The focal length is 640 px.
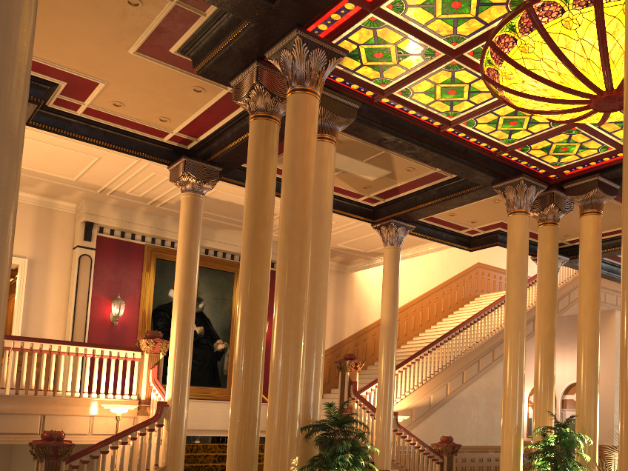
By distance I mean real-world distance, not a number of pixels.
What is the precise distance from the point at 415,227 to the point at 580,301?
412 cm

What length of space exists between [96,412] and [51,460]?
67.2 inches

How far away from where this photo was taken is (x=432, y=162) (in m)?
10.2

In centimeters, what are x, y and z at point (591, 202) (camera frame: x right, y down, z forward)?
(446, -56, 1030)

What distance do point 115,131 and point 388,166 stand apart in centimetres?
432

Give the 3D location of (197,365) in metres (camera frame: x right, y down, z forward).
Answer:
(-2.74, 3.08, 15.39)

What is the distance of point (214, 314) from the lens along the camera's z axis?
52.2 feet

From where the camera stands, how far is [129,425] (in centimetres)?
1075

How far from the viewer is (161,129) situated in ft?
34.6

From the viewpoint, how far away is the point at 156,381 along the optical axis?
10.8m

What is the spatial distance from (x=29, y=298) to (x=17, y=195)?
13382 millimetres

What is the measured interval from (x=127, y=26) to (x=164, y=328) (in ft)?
27.8

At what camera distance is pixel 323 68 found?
741cm

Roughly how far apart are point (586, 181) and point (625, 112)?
690 centimetres

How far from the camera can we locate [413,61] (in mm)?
8159

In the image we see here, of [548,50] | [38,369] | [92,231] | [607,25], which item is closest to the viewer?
[607,25]

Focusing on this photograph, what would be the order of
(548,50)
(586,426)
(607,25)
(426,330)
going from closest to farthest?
(607,25), (548,50), (586,426), (426,330)

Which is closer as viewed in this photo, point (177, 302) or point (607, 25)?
point (607, 25)

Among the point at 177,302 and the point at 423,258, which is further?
the point at 423,258

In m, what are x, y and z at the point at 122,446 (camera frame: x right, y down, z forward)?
(-2.79, 3.09, 9.41)

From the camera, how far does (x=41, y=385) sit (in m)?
10.2

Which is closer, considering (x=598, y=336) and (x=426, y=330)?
(x=598, y=336)

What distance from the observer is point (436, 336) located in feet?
62.0
